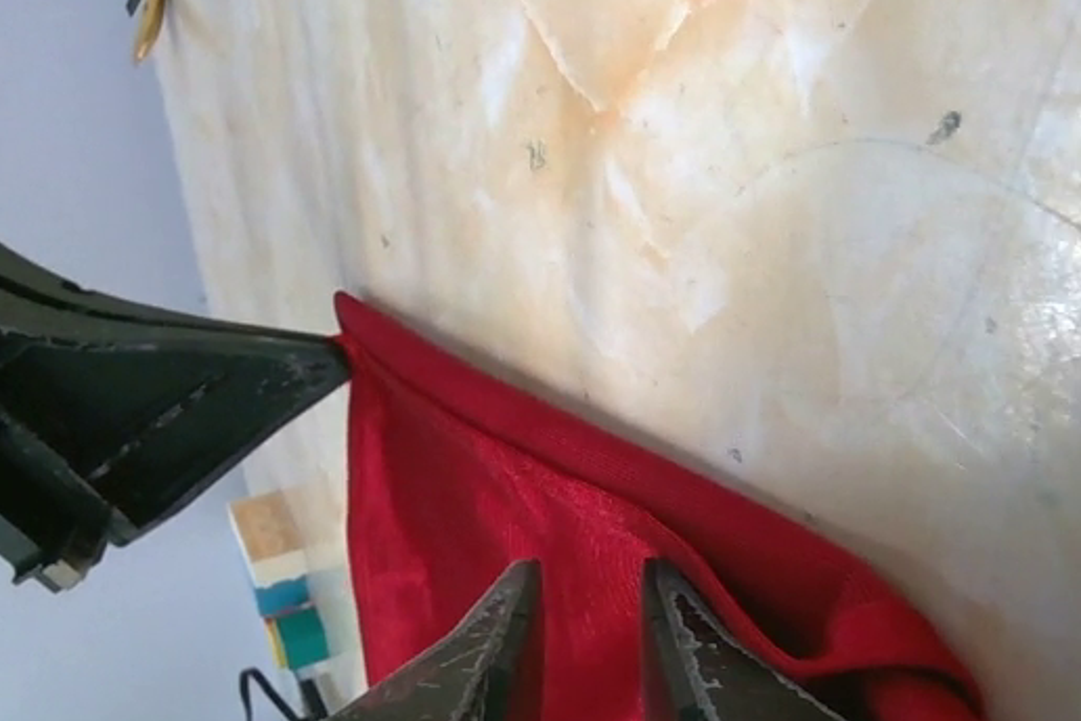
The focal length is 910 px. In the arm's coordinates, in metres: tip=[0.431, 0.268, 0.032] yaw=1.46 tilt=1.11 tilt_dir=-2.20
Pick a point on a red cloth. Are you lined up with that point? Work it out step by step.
Red cloth: pixel (495, 483)
Going straight down, the gripper lands at: (632, 565)
Error right in the picture ≈ -0.057 m
Error up in the picture ≈ -0.008 m (as if seen from straight overhead; perspective puts the point's pixel above the landing spot)
Picture right, in the arm's axes = (cos(yaw), sin(yaw)) = (cos(1.46), sin(1.46)) = (0.111, 0.994)
Picture up, in the arm's axes = (-sin(yaw), cos(yaw)) = (-0.994, 0.111)
Move = error right × picture right + error up × picture up = -0.057 × (0.111, 0.994) + (-0.008) × (-0.994, 0.111) = (0.002, -0.058) m
New position = tip + move = (0.431, 0.268) + (0.002, -0.058) = (0.433, 0.210) m
Distance to move = √(0.002² + (-0.058)²) = 0.058 m
Lined up (within 0.02 m)? 0.058 ≥ 0.02, so no
